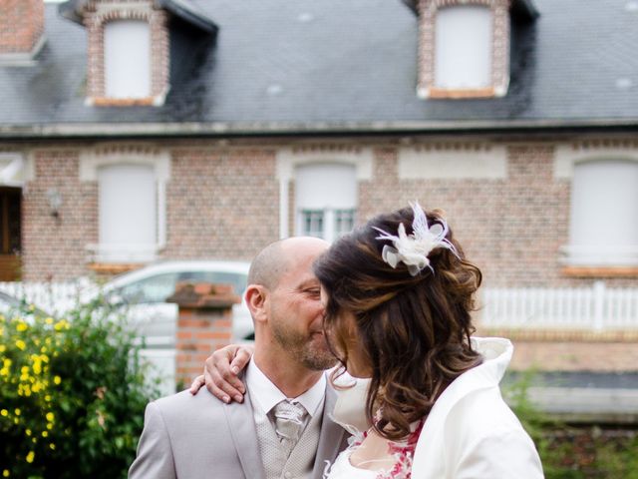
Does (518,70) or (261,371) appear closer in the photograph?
(261,371)

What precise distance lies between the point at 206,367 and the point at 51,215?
13499 mm

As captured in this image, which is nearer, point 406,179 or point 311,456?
point 311,456

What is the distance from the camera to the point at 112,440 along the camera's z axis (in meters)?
4.75

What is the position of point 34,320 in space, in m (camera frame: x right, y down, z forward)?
(-1.83, 0.52, 5.07)

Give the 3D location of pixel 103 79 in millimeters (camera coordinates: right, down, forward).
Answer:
(-4164, -3087, 15188)

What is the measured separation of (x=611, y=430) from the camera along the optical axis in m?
5.84

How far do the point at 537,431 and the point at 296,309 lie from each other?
12.1 feet

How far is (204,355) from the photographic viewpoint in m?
5.59

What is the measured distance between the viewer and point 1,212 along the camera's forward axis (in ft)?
54.0

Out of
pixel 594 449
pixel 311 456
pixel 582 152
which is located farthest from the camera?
pixel 582 152

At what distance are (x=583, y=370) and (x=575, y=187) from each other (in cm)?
417

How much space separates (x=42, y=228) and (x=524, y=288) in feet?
29.9

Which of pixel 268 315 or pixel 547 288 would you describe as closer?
pixel 268 315

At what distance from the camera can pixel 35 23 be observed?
55.1 ft

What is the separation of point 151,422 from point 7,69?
1583 cm

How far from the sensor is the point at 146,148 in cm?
1488

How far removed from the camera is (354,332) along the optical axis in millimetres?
1897

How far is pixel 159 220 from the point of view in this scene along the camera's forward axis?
1486cm

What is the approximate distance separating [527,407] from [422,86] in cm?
943

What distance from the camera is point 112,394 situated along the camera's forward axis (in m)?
4.90

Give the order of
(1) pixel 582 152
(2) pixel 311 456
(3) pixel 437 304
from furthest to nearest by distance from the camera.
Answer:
(1) pixel 582 152 → (2) pixel 311 456 → (3) pixel 437 304

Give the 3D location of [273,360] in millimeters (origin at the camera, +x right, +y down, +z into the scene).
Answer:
(-146, 389, 2525)
